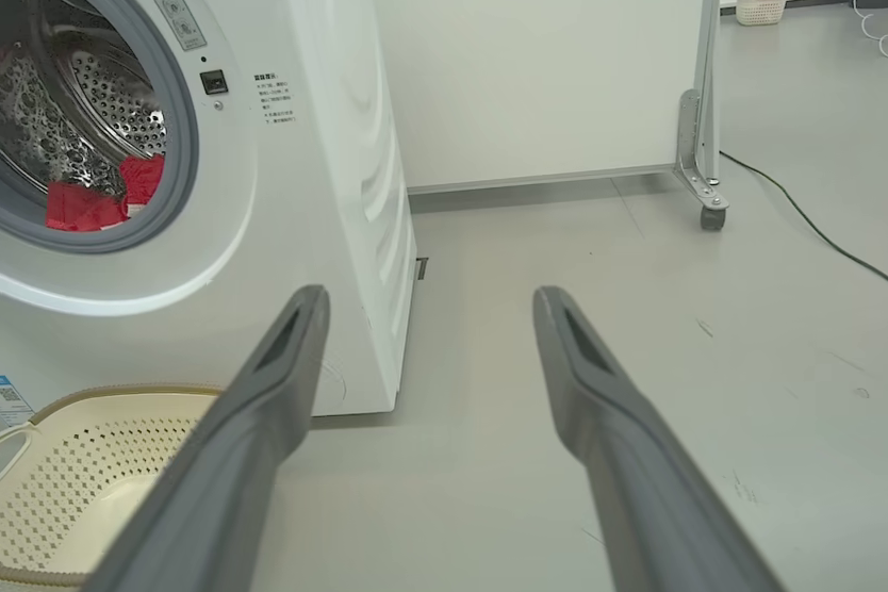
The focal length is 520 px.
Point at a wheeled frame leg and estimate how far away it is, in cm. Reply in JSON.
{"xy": [688, 130], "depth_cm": 100.8}
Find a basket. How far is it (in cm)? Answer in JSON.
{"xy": [25, 538], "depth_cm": 55.7}
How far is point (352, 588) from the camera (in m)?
0.51
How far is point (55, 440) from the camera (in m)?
0.61
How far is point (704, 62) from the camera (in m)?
0.94
